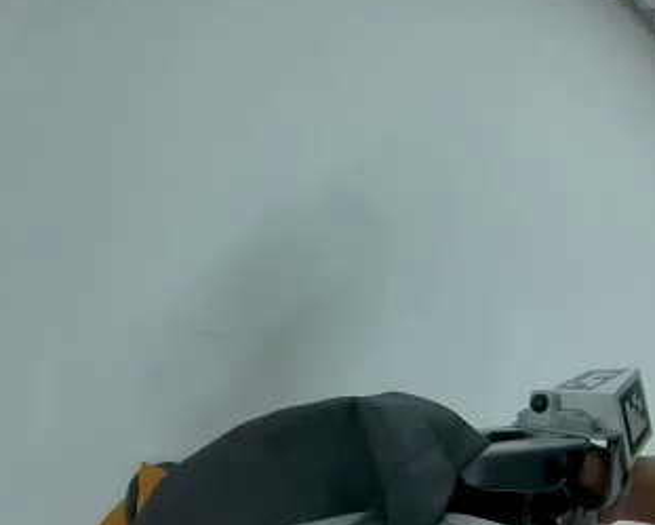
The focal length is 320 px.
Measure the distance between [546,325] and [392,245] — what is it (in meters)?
0.452

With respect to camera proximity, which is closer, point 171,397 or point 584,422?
point 584,422

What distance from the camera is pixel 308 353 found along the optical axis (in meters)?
0.623

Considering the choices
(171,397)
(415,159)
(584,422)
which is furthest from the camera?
(415,159)

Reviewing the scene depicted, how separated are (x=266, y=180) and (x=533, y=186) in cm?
63.6

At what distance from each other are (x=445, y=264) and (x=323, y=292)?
10.78 inches

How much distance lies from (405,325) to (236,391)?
37.3 centimetres

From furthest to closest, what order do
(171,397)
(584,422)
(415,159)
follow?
1. (415,159)
2. (171,397)
3. (584,422)

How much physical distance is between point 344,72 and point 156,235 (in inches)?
20.55

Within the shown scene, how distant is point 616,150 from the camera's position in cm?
77.2

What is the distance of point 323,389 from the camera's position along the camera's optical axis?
0.611m

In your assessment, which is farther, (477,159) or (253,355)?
(477,159)

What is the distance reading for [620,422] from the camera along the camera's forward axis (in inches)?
5.72

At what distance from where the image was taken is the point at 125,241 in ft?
2.068

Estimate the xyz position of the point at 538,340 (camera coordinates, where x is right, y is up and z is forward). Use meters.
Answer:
(0.526, -0.173, 0.666)

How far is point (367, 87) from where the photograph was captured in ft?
2.358

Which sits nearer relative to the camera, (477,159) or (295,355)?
(295,355)

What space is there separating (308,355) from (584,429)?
52.1 centimetres

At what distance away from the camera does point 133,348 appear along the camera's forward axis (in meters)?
0.601

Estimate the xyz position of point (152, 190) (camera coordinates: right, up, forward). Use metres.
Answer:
(-0.351, 0.155, 0.648)

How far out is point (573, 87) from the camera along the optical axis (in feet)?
2.573

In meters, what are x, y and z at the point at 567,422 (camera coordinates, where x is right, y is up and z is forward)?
(0.180, -0.113, 0.172)

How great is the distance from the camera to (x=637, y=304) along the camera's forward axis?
0.708 meters
